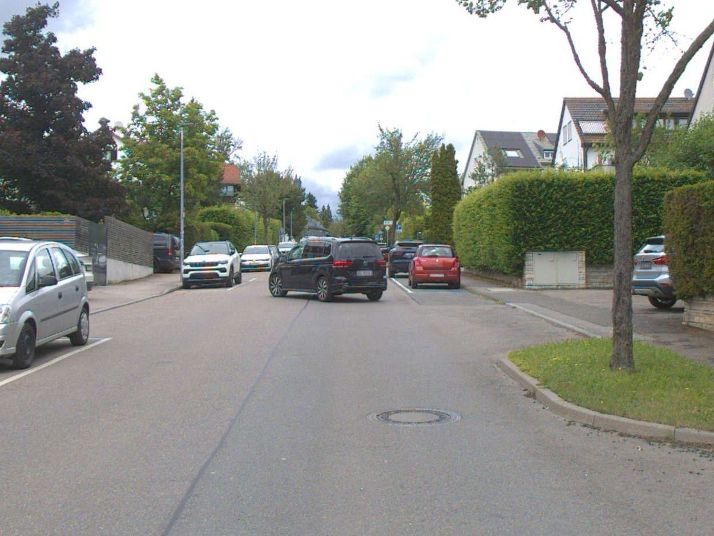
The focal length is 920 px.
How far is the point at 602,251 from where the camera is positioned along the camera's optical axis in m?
30.8

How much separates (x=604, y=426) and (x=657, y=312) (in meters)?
11.8

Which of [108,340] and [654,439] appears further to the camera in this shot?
[108,340]

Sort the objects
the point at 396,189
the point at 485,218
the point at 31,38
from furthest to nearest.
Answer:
1. the point at 396,189
2. the point at 31,38
3. the point at 485,218

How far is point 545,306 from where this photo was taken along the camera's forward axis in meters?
21.7

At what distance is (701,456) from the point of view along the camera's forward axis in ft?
21.8

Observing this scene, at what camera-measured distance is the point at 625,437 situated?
24.2 ft

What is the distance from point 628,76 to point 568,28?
859 mm

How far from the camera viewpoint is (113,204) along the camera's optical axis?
47774 mm

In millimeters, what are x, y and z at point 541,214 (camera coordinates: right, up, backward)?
(6169, 1710, -30568)

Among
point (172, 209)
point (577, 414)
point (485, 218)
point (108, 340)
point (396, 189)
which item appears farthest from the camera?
point (396, 189)

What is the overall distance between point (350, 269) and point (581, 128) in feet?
153

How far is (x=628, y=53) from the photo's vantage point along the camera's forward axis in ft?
32.0

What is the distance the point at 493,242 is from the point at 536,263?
2.89 m

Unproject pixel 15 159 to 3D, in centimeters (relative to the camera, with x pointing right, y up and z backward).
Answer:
(-1679, 511, -4585)

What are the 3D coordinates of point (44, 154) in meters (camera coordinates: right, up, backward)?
(-16.55, 5.75, -49.31)

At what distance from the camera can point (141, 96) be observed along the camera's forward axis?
176 feet

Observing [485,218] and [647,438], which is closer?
[647,438]

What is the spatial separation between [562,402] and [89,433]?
4217mm

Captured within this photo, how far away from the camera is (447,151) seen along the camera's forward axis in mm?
59931

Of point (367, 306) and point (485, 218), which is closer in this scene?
point (367, 306)

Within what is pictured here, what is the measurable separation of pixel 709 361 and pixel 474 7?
5.02 meters

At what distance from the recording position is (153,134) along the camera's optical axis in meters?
54.0
